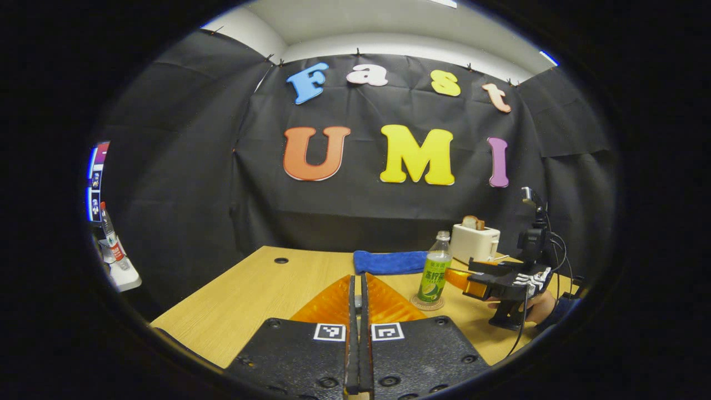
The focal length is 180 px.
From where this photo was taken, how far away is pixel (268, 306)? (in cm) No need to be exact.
28 centimetres.
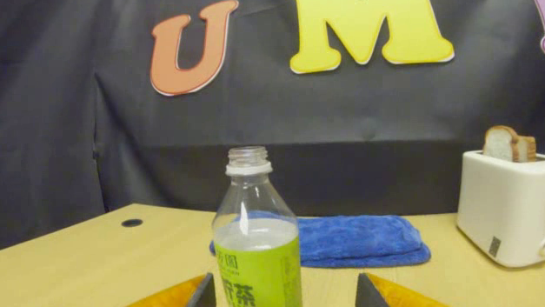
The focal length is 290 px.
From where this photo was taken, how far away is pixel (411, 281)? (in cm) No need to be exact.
29 centimetres.
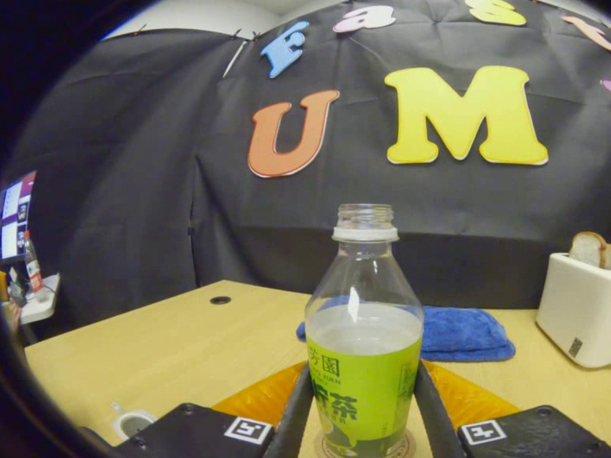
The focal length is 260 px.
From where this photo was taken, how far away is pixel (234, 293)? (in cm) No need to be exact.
68 centimetres.
